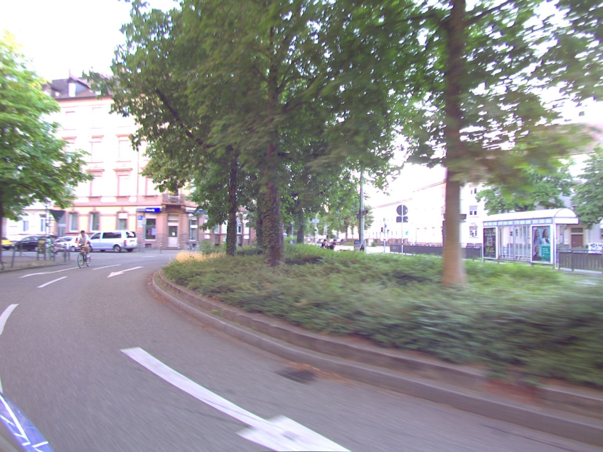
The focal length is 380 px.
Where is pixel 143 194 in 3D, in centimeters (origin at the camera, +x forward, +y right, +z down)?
(3893, -1623, -318)

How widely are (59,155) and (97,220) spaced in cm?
2655

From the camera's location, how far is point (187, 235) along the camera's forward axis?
3945 cm

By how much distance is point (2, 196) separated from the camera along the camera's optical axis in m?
18.3

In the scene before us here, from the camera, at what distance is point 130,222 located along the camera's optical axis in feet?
129

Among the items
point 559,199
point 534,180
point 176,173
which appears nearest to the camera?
point 534,180

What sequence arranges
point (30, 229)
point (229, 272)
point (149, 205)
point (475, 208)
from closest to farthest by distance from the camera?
1. point (229, 272)
2. point (149, 205)
3. point (30, 229)
4. point (475, 208)

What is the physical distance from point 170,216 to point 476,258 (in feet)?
95.2

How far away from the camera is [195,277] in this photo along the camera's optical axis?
9618 millimetres

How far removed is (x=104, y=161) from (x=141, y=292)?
114ft

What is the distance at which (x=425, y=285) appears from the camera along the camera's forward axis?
7451mm

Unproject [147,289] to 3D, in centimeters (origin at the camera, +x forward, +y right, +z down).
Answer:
(1120, -455, 183)

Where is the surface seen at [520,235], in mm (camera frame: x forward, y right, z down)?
(19679, 11566, 487)

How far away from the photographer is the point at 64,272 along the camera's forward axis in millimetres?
15828

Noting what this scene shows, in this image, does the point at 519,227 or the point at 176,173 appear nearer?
the point at 176,173

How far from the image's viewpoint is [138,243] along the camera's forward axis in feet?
128

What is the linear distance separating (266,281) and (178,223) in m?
33.5

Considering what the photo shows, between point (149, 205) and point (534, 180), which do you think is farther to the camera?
point (149, 205)

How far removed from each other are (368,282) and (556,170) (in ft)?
13.2

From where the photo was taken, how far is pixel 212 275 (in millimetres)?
9422

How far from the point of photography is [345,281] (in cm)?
774

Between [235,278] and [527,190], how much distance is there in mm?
6307

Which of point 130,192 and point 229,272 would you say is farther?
point 130,192
